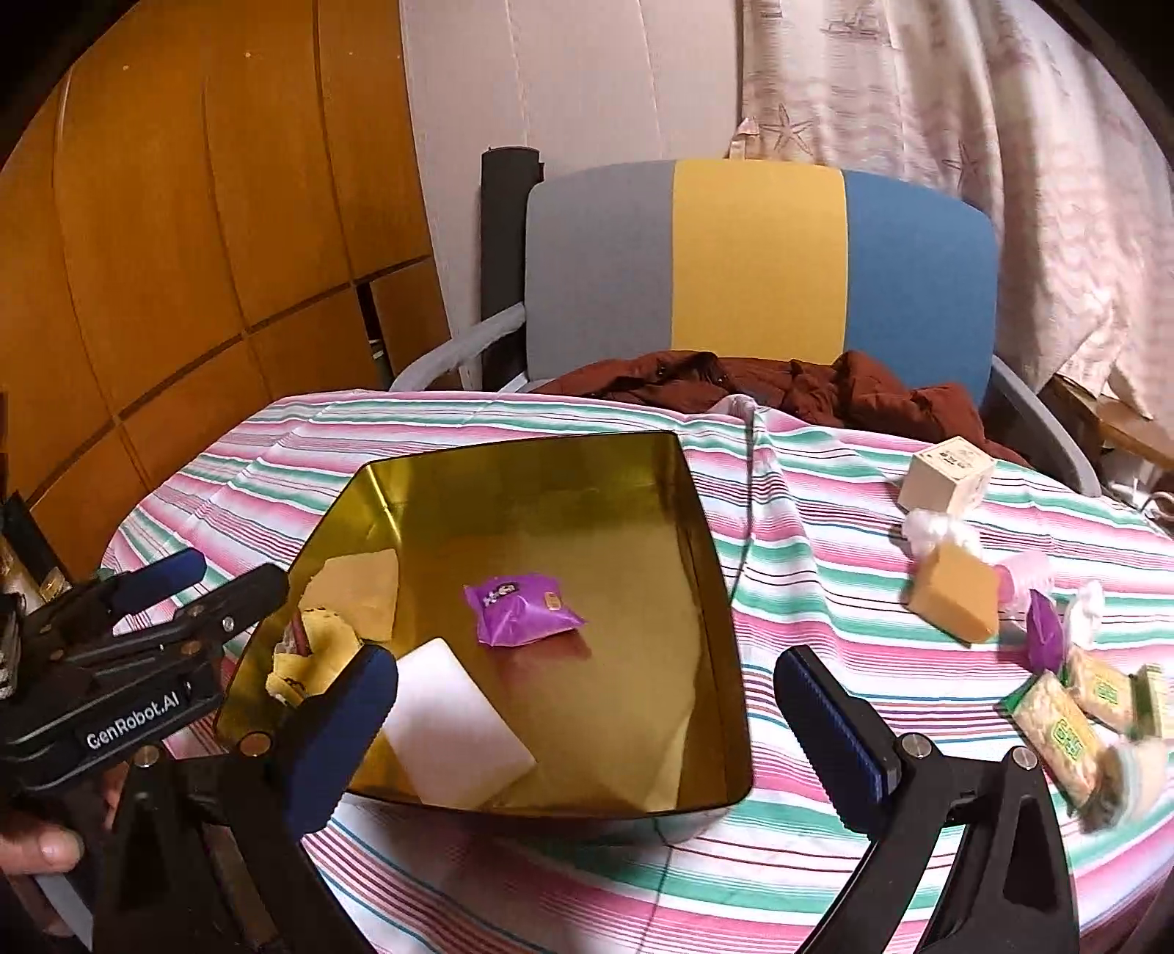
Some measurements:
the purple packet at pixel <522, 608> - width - 5.2 cm.
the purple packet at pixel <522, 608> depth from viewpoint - 25.4 cm.
